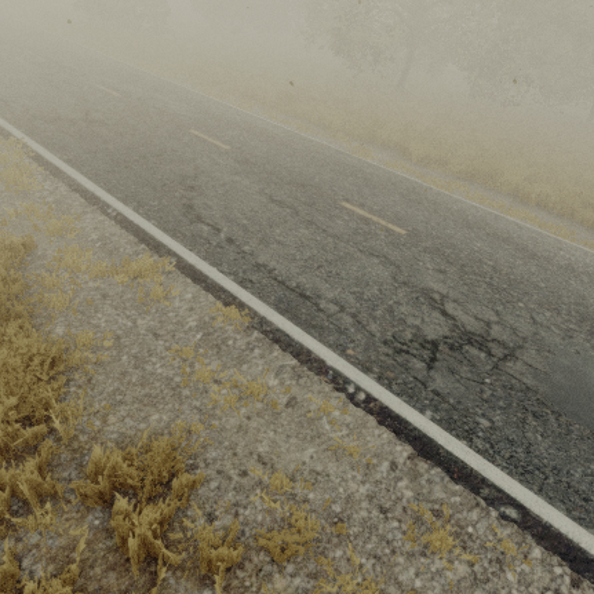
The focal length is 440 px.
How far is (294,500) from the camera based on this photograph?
3747mm

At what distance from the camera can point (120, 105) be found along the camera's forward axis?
12047 millimetres

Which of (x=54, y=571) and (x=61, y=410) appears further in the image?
(x=61, y=410)

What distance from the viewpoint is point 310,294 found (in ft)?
19.5

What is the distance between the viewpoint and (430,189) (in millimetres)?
10784

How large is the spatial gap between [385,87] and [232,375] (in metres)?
23.3

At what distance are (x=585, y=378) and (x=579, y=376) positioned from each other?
0.06 metres

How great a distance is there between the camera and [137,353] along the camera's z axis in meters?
4.84

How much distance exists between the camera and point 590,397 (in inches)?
198

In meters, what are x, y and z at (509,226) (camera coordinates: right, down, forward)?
(4.65, -1.55, 9.41)

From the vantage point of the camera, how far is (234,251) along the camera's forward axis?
6.59 meters

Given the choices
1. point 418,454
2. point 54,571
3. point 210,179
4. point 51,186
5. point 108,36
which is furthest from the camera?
point 108,36

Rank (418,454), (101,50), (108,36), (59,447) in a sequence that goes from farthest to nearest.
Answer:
1. (108,36)
2. (101,50)
3. (418,454)
4. (59,447)

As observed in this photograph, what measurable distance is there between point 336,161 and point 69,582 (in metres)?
10.1

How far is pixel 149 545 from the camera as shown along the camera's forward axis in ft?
10.4

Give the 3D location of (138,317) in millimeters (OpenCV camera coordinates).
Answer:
(-1870, 229, 5324)

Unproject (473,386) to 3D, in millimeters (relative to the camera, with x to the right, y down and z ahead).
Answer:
(1979, 988, 4925)

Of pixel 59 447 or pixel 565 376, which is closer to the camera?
pixel 59 447

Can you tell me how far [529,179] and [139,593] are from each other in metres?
14.1

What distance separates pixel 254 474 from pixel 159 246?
3863mm

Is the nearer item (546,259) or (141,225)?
(141,225)

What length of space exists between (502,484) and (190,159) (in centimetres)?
824

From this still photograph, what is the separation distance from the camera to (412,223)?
8421mm
